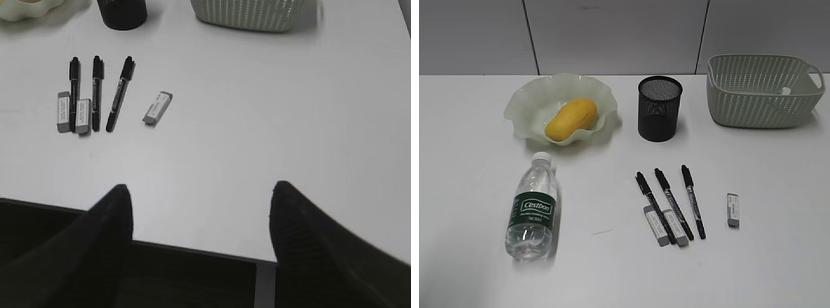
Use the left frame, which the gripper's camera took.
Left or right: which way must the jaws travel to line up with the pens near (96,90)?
Left.
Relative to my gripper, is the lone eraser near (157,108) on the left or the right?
Left.
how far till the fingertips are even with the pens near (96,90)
~33.6 centimetres.
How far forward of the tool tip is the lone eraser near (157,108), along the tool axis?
~30.3 centimetres.
